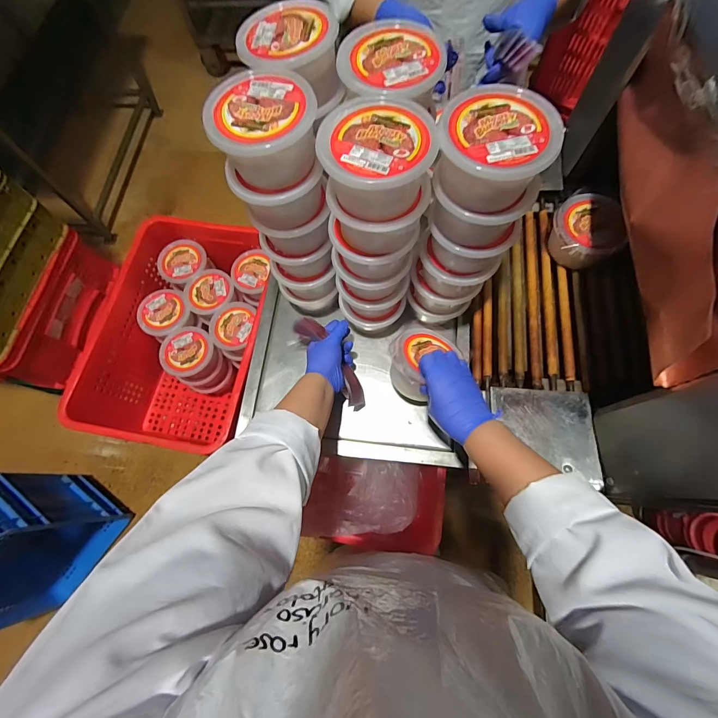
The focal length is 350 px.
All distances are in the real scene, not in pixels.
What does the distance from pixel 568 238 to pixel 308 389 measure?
482 mm

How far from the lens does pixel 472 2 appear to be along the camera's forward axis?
0.63 m

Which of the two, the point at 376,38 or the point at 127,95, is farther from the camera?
the point at 127,95

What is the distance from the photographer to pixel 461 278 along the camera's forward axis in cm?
51.6

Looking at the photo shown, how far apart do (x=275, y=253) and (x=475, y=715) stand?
0.53 metres

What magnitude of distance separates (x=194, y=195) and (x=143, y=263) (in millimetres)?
1057

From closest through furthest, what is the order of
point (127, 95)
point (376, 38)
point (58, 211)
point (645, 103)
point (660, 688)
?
point (660, 688), point (376, 38), point (645, 103), point (58, 211), point (127, 95)

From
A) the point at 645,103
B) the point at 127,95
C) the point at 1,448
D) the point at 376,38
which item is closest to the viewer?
the point at 376,38

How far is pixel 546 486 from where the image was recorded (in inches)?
14.59

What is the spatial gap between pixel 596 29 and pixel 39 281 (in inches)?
64.29

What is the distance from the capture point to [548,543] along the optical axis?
1.151 feet

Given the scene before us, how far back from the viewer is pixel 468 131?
35.1 centimetres

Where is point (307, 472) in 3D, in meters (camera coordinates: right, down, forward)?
(-0.062, 0.138, 0.430)

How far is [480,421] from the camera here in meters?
0.46

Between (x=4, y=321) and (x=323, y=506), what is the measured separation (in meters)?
1.07

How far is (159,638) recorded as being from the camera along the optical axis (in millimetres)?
207

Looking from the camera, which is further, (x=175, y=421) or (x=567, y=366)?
(x=175, y=421)

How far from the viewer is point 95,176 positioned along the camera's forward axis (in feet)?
5.92

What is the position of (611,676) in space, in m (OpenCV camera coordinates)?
(0.178, 0.224, 0.250)

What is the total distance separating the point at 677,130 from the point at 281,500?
60.3cm

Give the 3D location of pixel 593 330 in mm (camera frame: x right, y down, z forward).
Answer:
(393, -48, 595)

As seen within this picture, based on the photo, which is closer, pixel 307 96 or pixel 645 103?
pixel 307 96

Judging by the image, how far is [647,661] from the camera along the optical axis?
0.24m
